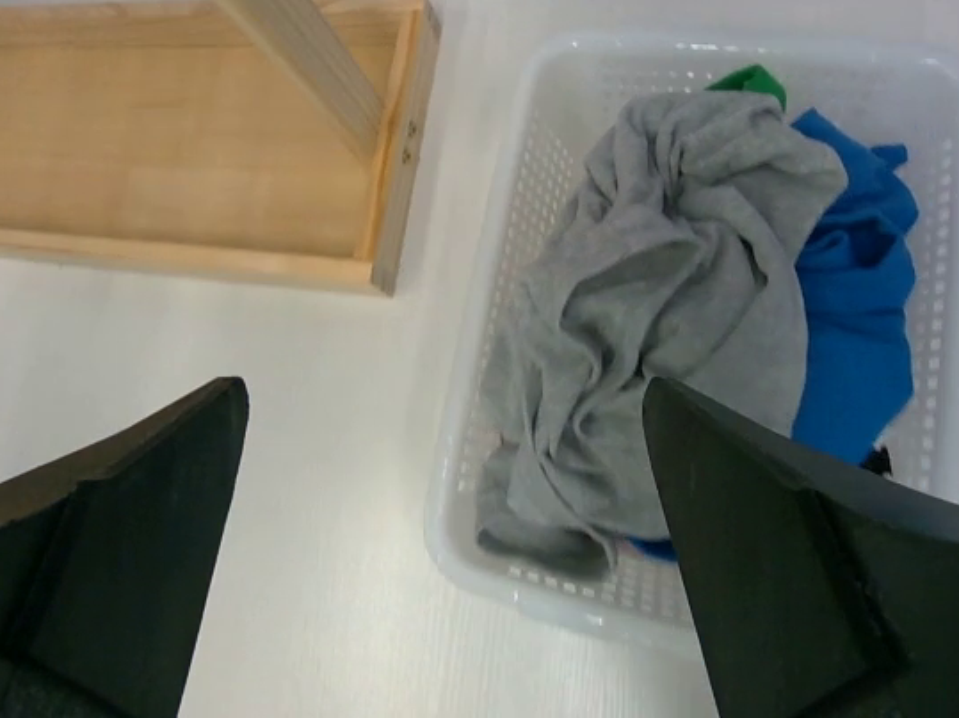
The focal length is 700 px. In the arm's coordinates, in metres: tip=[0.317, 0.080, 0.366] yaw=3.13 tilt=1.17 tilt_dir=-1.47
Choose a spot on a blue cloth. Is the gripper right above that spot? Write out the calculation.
Blue cloth: at (854, 265)
Where the gripper would land: (557, 455)
Error right in the picture: about 0.152 m
Error up in the picture: about 0.090 m
Picture right, in the arm's axes = (cos(yaw), sin(yaw)) = (cos(3.13), sin(3.13)) = (-1.000, 0.012)
Picture up, in the arm's axes = (-sin(yaw), cos(yaw)) = (-0.012, -1.000)
Move = error right * picture right + error up * picture up = 0.152 * (-1.000, 0.012) + 0.090 * (-0.012, -1.000) = (-0.153, -0.088) m
New position = tip + move = (0.317, 0.080) + (-0.153, -0.088) = (0.164, -0.008) m
Distance to move = sqrt((-0.153)^2 + (-0.088)^2) = 0.177 m
Lined up (within 0.02 m)? 0.177 >= 0.02, so no
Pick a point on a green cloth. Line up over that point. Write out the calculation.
Green cloth: at (755, 79)
Where the gripper would land: (557, 455)
Error right in the picture: about 0.123 m
Error up in the picture: about 0.213 m
Picture right, in the arm's axes = (cos(yaw), sin(yaw)) = (cos(3.13), sin(3.13)) = (-1.000, 0.012)
Picture up, in the arm's axes = (-sin(yaw), cos(yaw)) = (-0.012, -1.000)
Move = error right * picture right + error up * picture up = 0.123 * (-1.000, 0.012) + 0.213 * (-0.012, -1.000) = (-0.126, -0.212) m
New position = tip + move = (0.317, 0.080) + (-0.126, -0.212) = (0.191, -0.132) m
Distance to move = sqrt((-0.126)^2 + (-0.212)^2) = 0.247 m
Already lined up (within 0.02 m)? 0.247 >= 0.02, so no
